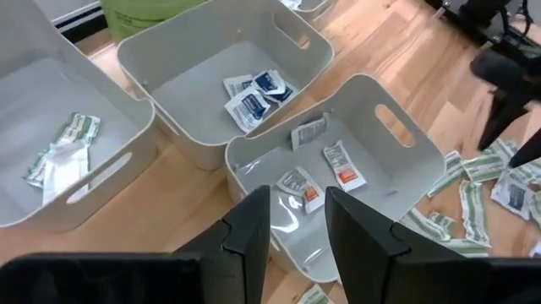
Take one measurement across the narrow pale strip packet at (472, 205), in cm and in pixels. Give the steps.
Real size ≈ 8.2 cm
Endpoints: (469, 182), (478, 243)
Size in the image = sqrt((478 - 469)^2 + (243 - 182)^2) = 62 px
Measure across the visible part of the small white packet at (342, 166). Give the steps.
Real size ≈ 5.7 cm
Endpoints: (331, 147), (355, 188)
Size in the image = sqrt((355 - 331)^2 + (188 - 147)^2) = 48 px
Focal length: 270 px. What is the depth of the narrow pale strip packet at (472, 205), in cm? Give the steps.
Depth = focal length * real size / size in the image = 270 * 8.2 / 62 = 35.7 cm
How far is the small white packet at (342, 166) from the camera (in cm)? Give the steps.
Depth = focal length * real size / size in the image = 270 * 5.7 / 48 = 32.1 cm
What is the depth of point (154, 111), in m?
0.223
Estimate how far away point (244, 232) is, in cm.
6.8
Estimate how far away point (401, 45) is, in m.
0.467
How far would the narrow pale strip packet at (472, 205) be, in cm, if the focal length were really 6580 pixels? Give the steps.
Depth = focal length * real size / size in the image = 6580 * 8.2 / 62 = 870.3 cm
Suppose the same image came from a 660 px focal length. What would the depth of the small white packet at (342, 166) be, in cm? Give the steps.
Depth = focal length * real size / size in the image = 660 * 5.7 / 48 = 78.4 cm
